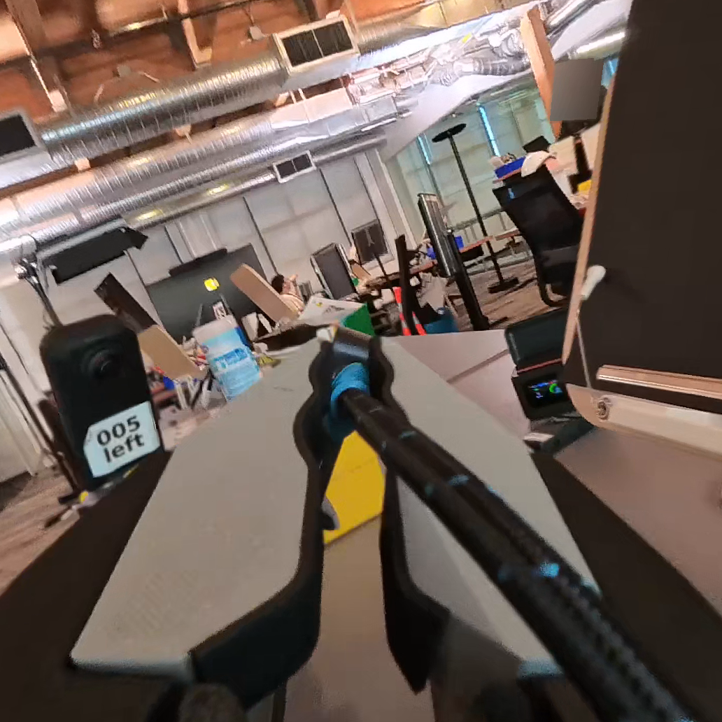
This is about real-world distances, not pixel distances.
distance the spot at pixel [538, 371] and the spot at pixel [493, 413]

10.3 cm

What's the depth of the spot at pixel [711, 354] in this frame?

25.3 cm

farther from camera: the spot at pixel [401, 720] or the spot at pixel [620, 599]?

The spot at pixel [401, 720]

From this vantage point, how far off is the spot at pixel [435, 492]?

8.2 cm

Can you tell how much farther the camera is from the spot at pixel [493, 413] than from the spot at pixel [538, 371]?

8.8 cm

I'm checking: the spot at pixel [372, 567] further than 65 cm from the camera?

No

